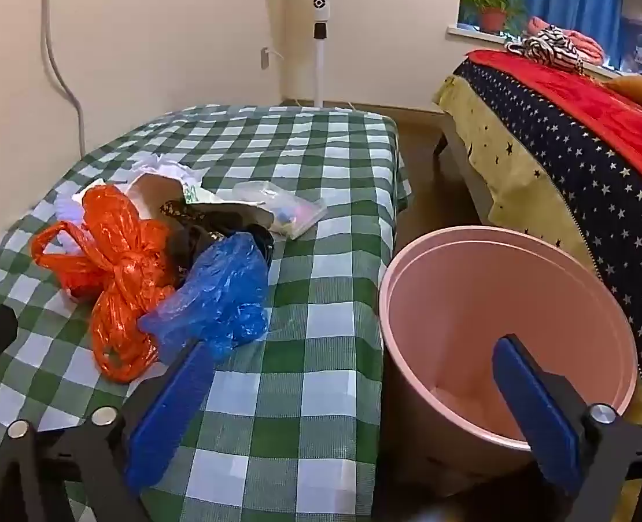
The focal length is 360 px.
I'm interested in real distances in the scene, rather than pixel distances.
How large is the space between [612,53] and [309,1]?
2.03 metres

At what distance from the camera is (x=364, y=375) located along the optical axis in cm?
21.3

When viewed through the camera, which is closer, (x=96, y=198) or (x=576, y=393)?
(x=576, y=393)

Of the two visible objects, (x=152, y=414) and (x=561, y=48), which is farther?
(x=561, y=48)

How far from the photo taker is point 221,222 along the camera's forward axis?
0.890 feet

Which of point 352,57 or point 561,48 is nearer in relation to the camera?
point 561,48

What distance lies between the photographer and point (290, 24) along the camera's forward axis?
1.34 metres

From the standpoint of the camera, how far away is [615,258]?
268 mm

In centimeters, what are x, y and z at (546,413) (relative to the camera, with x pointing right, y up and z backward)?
(5.3, -3.7, -6.6)

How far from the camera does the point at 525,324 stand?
1.214 ft

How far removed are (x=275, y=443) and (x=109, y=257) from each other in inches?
6.53

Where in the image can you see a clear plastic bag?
(277, 208)

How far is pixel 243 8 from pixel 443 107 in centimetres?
76.0

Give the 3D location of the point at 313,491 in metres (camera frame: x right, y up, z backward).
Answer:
(-0.006, -0.119, -0.157)

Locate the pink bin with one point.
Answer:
[503, 323]

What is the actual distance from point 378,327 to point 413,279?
10.4 centimetres

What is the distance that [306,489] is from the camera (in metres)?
0.16

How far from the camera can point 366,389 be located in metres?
0.21

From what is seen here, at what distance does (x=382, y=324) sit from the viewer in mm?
256
